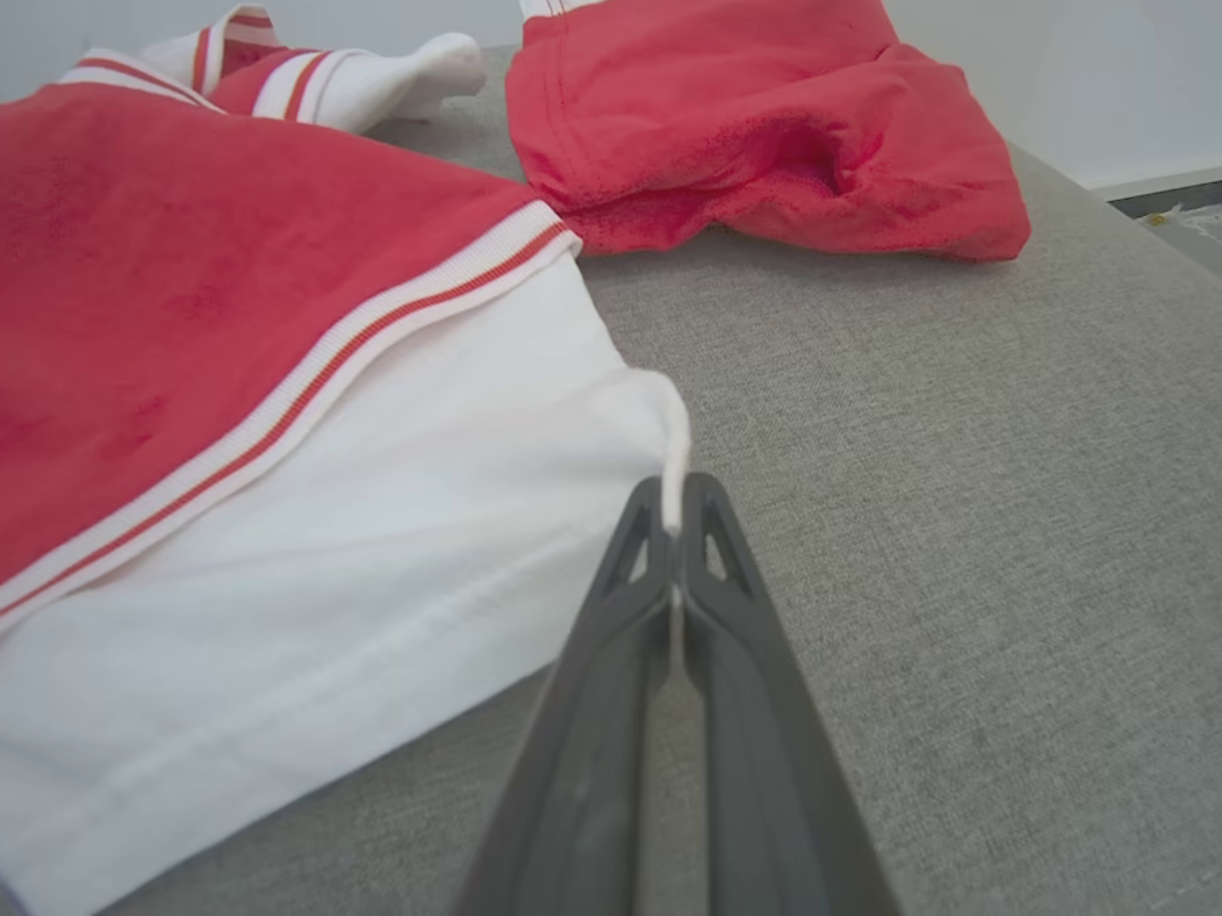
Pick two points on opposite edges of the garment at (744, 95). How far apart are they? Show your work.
Real size ≈ 14.9 cm
Endpoints: (507, 90), (975, 100)
Apparent size = √((975 - 507)² + (100 - 90)²) = 468 px
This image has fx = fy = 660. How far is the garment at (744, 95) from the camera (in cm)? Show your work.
Distance = focal length · real size / apparent size = 660 · 14.9 / 468 = 21.0 cm
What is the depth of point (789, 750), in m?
0.062
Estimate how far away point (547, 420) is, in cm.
13.2
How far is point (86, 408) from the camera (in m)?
0.147
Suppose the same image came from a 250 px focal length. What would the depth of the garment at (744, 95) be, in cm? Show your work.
Distance = focal length · real size / apparent size = 250 · 14.9 / 468 = 8.0 cm
